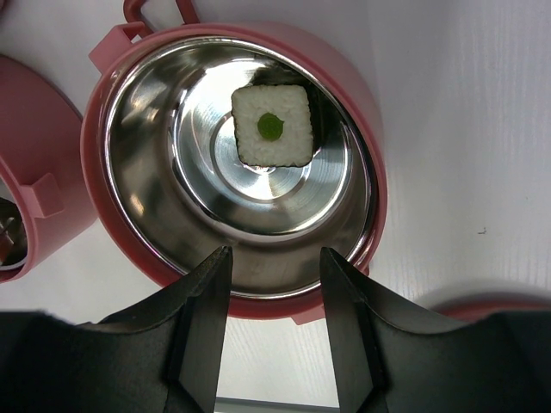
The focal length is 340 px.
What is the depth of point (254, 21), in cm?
17.1
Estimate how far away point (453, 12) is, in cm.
15.0
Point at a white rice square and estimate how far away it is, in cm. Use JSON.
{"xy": [284, 101], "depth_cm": 16.1}
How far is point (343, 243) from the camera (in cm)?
17.6
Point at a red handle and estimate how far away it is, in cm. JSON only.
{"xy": [188, 12], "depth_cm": 17.4}
